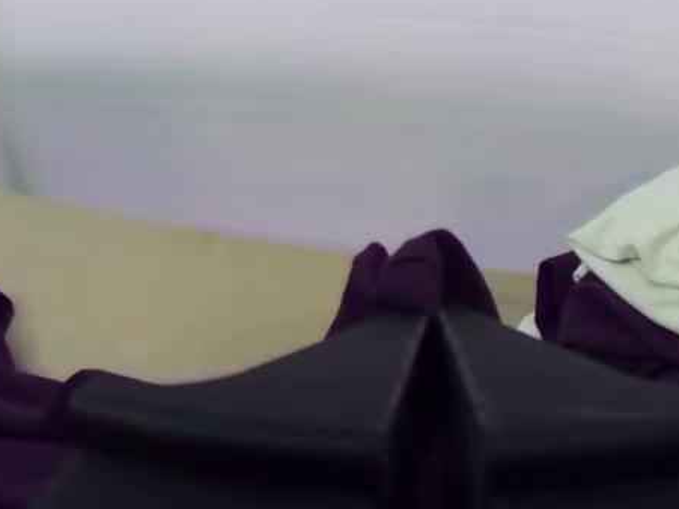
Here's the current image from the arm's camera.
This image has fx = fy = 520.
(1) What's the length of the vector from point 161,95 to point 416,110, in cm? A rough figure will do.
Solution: 30 centimeters
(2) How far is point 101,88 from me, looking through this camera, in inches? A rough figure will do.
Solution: 23 inches
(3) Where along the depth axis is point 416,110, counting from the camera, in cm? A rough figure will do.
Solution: 48 centimeters
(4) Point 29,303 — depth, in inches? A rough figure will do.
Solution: 17 inches
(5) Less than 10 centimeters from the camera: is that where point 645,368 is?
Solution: no
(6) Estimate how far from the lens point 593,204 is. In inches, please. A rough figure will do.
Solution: 19 inches
